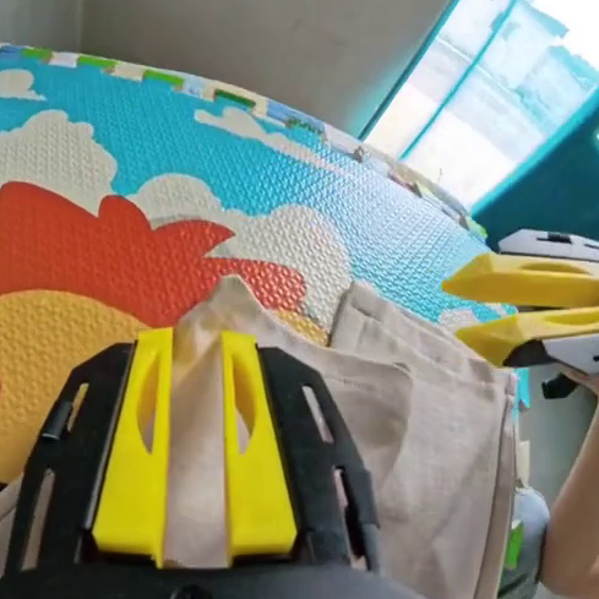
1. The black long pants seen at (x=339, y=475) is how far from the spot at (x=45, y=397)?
I can't see the black long pants here.
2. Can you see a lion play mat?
yes
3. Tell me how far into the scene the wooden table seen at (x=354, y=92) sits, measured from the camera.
I can't spot any wooden table.
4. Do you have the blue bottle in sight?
no
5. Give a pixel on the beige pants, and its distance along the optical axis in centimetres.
(x=418, y=442), 28.5 cm
